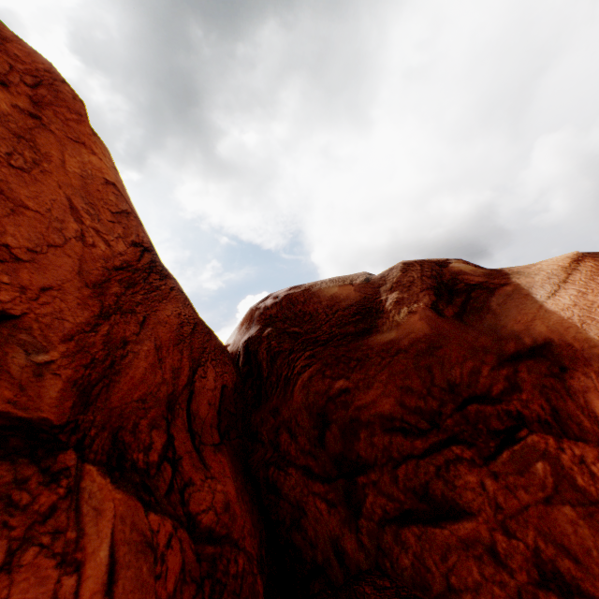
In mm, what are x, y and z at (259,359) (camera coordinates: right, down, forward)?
(-1593, 2417, 11992)

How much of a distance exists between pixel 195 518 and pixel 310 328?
24.6 ft

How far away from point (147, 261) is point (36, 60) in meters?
5.70

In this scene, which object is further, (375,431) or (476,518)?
(375,431)

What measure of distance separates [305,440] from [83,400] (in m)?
6.17

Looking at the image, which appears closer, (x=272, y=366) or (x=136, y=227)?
(x=136, y=227)

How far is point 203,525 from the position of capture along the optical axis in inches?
257

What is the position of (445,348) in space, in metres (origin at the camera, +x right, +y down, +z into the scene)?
(4.24, 1.43, 8.72)

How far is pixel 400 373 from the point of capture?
8.84 m

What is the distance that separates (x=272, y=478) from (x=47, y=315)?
7.78m

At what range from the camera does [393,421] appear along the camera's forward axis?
8219mm

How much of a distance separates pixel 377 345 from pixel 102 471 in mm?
7915

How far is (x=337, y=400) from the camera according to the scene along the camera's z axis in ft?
30.6

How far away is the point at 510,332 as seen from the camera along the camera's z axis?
28.5ft

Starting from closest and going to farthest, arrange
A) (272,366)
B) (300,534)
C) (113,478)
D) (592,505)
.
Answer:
(113,478)
(592,505)
(300,534)
(272,366)

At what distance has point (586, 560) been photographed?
5582 mm

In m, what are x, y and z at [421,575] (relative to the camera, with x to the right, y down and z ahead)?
(2.75, 6.21, 6.75)

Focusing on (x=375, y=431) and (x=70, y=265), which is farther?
(x=375, y=431)

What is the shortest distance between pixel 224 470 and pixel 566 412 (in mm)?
8393

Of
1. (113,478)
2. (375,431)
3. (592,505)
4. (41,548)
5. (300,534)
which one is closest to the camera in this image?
(41,548)

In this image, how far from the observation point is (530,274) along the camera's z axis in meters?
9.38

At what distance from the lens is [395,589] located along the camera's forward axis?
659cm

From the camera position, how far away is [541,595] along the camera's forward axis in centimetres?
581
